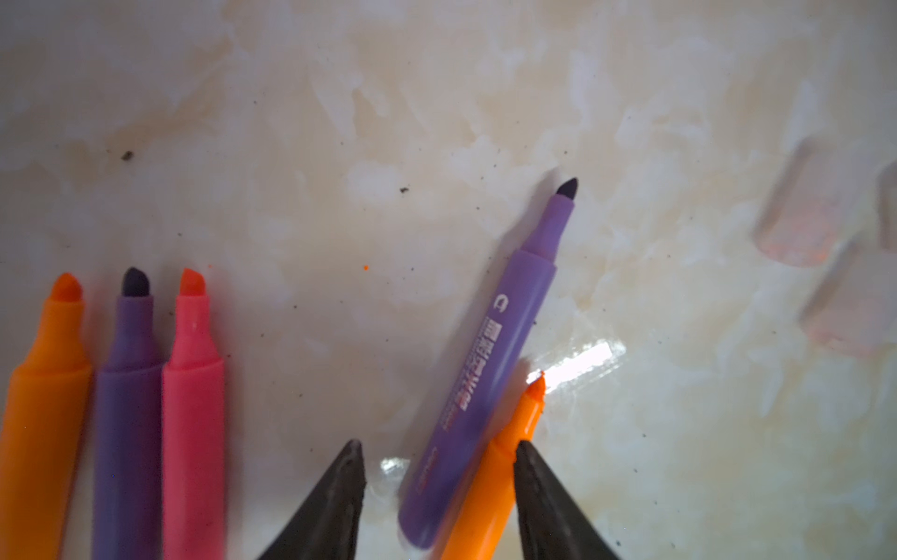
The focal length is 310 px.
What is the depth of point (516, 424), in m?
0.10
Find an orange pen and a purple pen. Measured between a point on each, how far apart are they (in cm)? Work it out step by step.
Orange pen: pixel (500, 480), depth ≈ 10.2 cm
Purple pen: pixel (490, 378), depth ≈ 9.9 cm
Gap across the image ≈ 3.2 cm
Depth gap = 10.2 − 9.9 = 0.3 cm
Distance = √(gap across the image² + depth gap²) = √(3.2² + 0.3²) = 3.2 cm
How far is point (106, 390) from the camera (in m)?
0.09
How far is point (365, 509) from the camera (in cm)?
11.2
